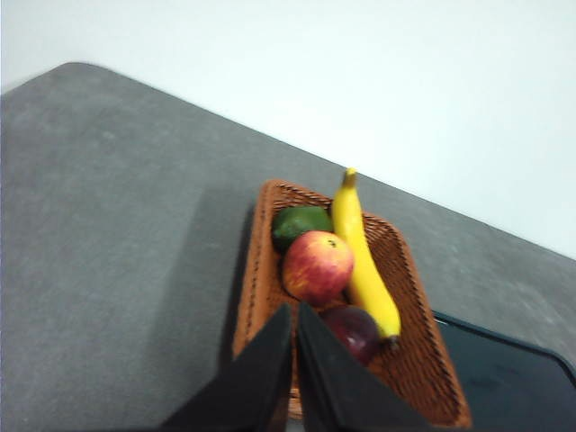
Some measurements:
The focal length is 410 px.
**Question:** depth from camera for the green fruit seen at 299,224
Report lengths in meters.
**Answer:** around 0.440 m

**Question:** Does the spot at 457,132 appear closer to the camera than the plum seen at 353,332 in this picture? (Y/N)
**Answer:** N

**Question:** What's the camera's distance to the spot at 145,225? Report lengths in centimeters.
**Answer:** around 42.4 cm

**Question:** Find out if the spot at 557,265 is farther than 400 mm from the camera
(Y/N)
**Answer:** Y

